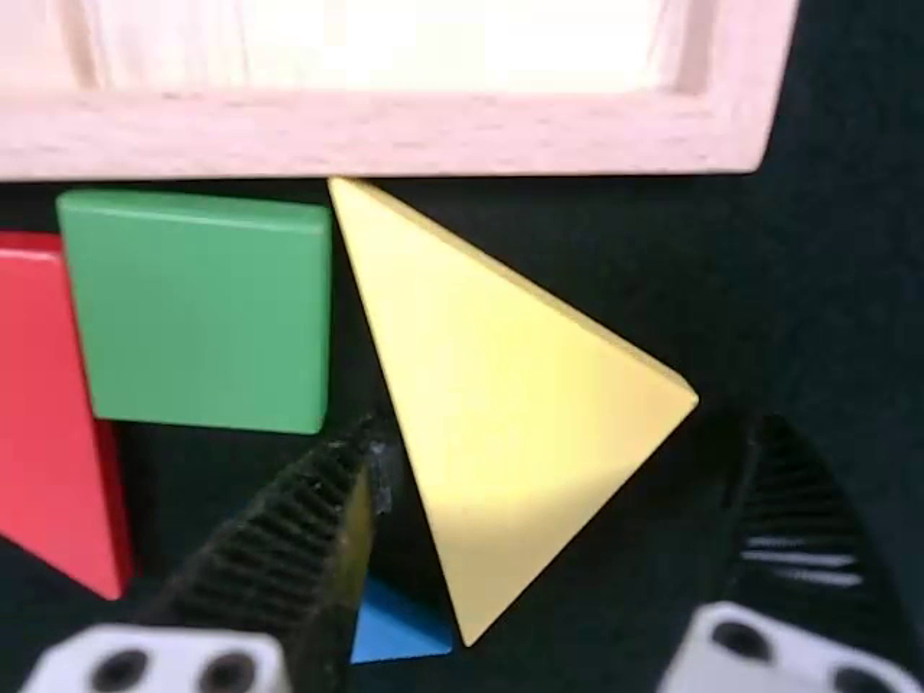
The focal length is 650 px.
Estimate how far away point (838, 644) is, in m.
0.072
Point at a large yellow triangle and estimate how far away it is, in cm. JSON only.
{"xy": [491, 419], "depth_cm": 10.9}
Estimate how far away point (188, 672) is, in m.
0.072
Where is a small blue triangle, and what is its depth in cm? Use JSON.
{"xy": [397, 627], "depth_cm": 12.7}
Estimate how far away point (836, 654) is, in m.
0.071
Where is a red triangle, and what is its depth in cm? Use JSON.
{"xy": [51, 419], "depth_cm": 10.5}
